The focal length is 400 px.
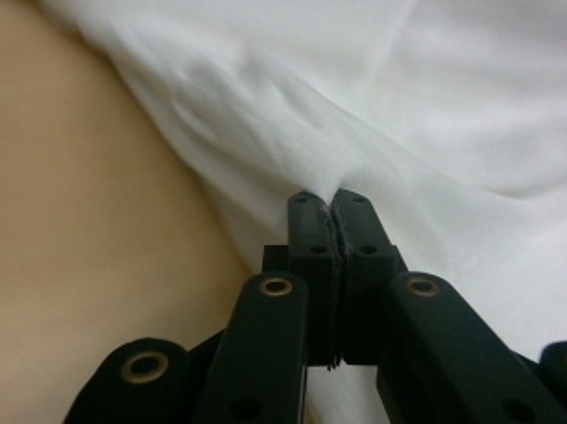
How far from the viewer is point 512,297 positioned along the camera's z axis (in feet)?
0.616

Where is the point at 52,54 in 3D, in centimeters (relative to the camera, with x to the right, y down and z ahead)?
(-17.5, -12.0, 30.4)

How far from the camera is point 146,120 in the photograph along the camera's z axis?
270 millimetres

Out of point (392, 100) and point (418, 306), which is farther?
point (392, 100)

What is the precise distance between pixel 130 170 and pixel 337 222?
0.181 meters

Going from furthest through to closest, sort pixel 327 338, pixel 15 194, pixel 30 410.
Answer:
pixel 15 194
pixel 30 410
pixel 327 338

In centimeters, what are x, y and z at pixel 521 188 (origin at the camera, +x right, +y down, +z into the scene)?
(13.9, -1.3, 23.0)

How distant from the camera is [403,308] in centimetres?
6.7

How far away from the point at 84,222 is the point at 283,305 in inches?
7.02

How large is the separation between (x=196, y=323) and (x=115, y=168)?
11.1cm

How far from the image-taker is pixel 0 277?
18.7 cm

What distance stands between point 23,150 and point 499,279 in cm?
27.3

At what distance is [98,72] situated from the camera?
29.6cm

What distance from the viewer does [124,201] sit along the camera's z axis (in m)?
0.224

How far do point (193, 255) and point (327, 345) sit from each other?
0.451 ft

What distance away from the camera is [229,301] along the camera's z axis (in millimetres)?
196

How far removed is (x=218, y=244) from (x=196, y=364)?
0.155 meters

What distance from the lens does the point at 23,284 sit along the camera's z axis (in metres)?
0.186

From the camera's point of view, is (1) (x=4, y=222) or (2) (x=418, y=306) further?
(1) (x=4, y=222)

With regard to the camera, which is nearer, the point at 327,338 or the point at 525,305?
the point at 327,338

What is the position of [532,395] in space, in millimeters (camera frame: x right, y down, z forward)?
(31, 23, 50)

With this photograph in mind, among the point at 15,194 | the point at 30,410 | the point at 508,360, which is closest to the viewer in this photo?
the point at 508,360

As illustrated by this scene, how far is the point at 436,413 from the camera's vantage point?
0.054 meters
